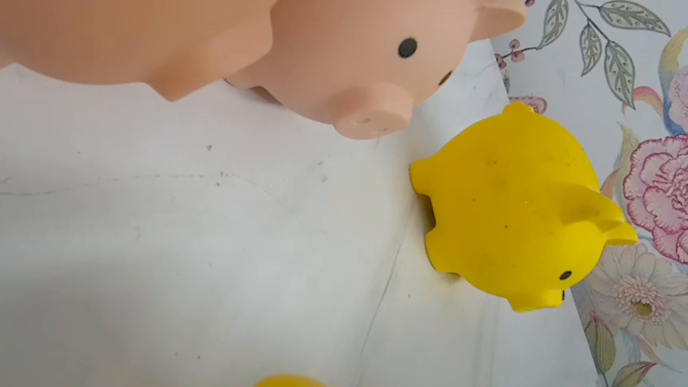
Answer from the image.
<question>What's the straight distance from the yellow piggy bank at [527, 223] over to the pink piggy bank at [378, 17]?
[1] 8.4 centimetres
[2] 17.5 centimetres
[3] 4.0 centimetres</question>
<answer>[2] 17.5 centimetres</answer>
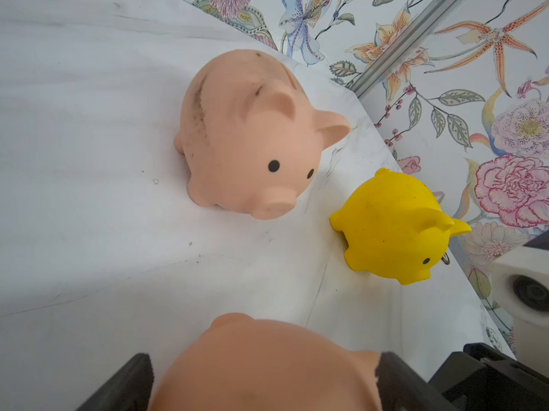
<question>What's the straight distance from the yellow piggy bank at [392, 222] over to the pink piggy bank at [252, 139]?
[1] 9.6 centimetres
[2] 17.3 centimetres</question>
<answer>[2] 17.3 centimetres</answer>
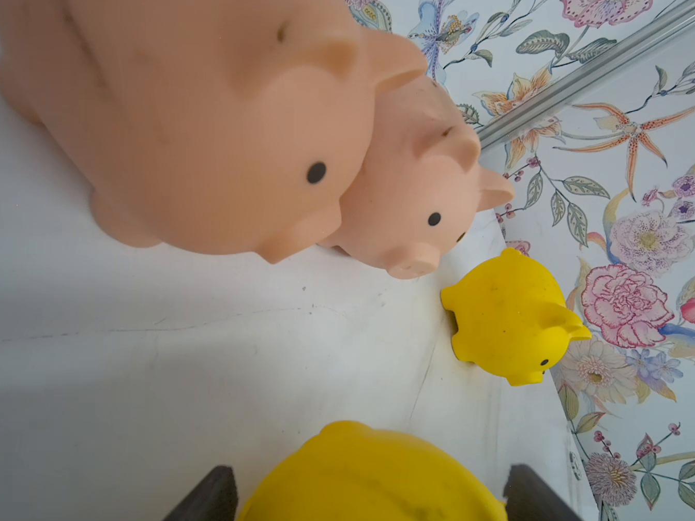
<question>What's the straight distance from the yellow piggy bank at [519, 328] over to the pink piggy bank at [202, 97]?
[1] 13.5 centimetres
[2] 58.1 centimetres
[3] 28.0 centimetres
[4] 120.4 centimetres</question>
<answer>[3] 28.0 centimetres</answer>
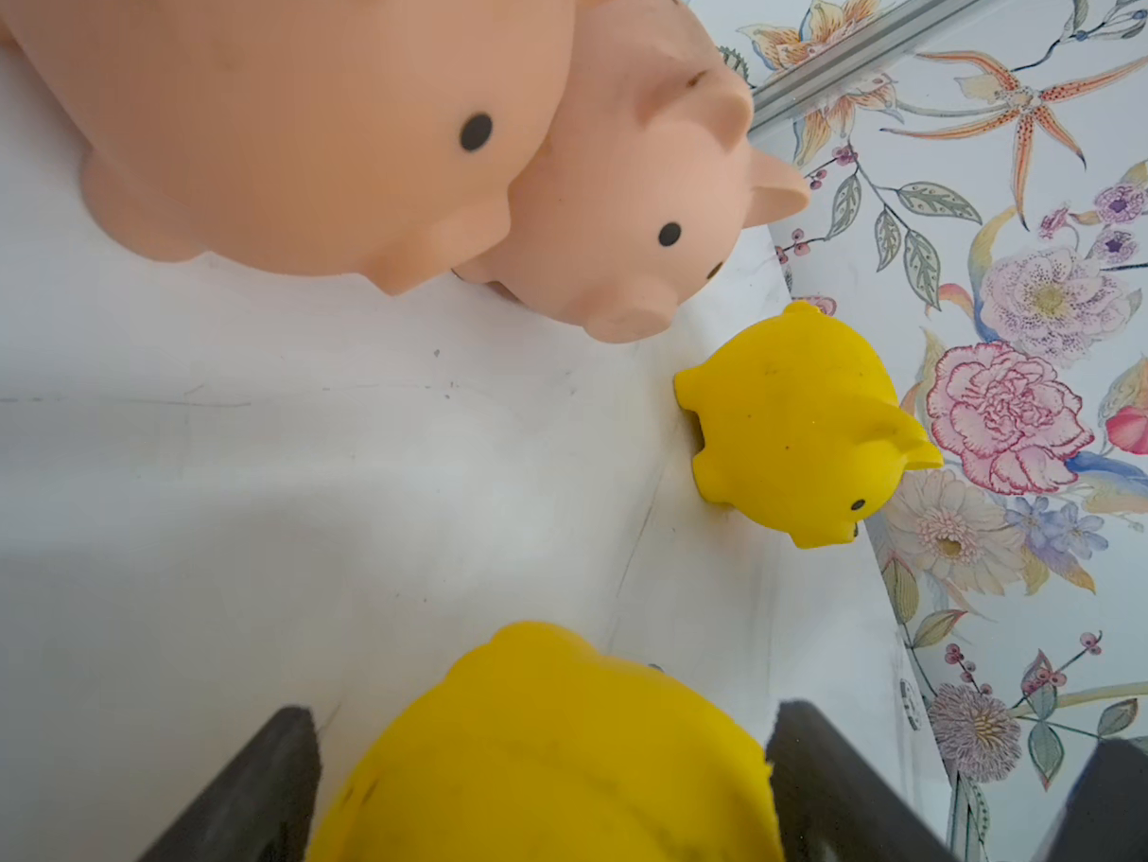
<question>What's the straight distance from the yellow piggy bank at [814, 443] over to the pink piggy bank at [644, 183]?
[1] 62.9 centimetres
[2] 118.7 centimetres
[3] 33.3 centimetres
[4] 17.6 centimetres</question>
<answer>[4] 17.6 centimetres</answer>
